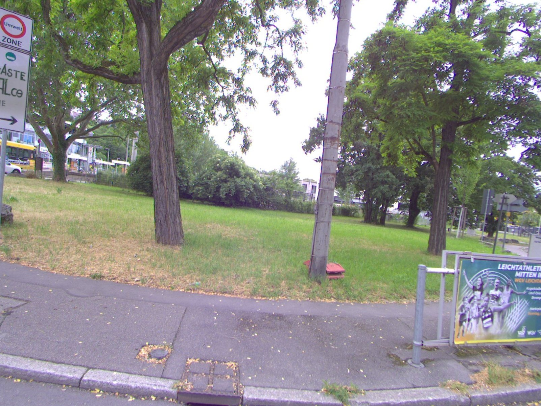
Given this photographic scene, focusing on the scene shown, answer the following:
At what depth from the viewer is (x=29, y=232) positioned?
260 inches

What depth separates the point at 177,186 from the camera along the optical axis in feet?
23.1

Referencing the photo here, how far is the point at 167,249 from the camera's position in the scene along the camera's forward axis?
6.71 meters

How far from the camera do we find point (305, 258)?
7.62 metres

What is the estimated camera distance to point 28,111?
5989mm

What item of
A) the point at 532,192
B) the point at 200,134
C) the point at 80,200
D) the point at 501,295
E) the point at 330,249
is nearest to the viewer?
the point at 501,295

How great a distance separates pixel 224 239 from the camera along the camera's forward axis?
8824mm

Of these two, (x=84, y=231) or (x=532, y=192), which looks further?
(x=532, y=192)

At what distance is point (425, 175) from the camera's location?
88.4 feet

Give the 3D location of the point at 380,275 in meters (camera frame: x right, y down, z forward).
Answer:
(2.10, 1.34, 6.45)

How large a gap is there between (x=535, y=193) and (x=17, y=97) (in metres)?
46.4

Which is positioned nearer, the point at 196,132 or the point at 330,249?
the point at 330,249

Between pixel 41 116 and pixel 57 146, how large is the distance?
209cm

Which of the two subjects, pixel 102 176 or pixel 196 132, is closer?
pixel 196 132

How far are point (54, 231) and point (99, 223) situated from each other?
1808 millimetres

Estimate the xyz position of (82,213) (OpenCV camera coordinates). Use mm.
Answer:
(-5655, 318, 9779)

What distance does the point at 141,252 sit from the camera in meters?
6.26

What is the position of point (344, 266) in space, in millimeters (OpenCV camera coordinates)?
(1426, 1195, 6555)

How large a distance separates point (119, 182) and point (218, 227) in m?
26.6

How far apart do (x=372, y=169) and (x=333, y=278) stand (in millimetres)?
19321

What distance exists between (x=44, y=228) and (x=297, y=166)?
6833 cm

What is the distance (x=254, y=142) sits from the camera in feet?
38.8

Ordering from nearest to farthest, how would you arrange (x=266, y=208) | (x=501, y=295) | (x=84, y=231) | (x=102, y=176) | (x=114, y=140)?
(x=501, y=295) → (x=84, y=231) → (x=266, y=208) → (x=114, y=140) → (x=102, y=176)
